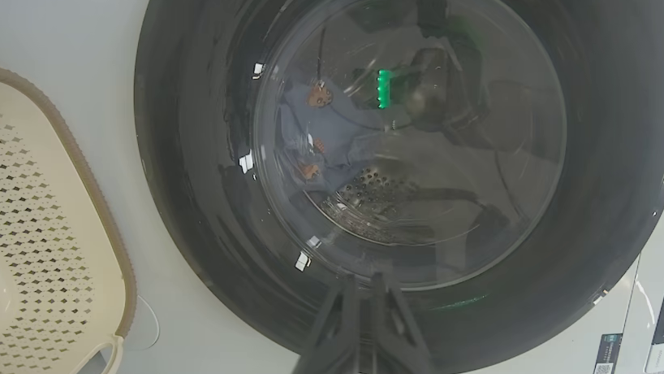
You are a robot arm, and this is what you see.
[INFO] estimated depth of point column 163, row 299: 49.9 centimeters.
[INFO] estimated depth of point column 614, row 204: 33.1 centimeters.
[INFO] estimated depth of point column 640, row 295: 39.0 centimeters.
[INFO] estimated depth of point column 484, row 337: 38.7 centimeters.
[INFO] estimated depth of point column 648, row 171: 31.3 centimeters.
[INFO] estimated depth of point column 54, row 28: 42.5 centimeters.
